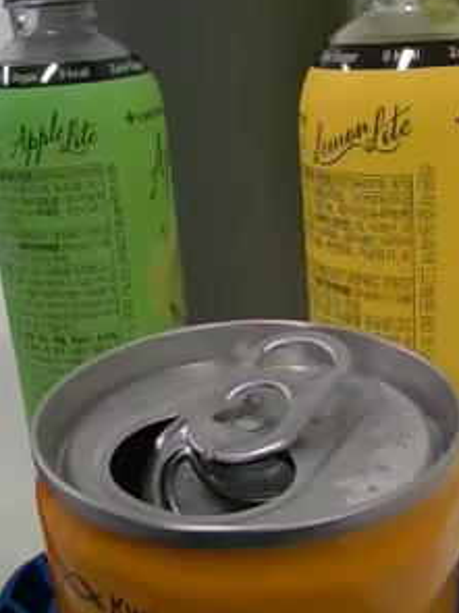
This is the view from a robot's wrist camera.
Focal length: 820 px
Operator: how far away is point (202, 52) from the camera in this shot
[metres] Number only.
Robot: 0.377
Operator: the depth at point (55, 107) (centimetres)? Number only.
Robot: 25.4
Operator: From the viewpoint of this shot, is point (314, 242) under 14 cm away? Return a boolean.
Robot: false
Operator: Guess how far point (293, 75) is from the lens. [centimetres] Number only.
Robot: 39.8
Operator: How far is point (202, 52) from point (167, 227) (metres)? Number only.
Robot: 0.128
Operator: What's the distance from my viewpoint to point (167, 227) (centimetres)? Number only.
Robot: 28.7
